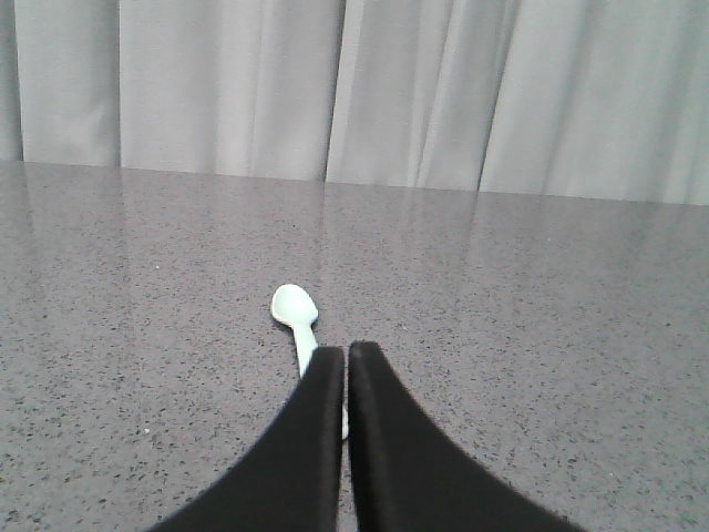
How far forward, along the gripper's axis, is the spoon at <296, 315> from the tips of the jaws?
Approx. 23.1 centimetres.
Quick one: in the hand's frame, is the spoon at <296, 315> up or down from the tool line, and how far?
Down 11.3 centimetres.
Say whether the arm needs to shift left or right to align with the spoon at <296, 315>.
Left.
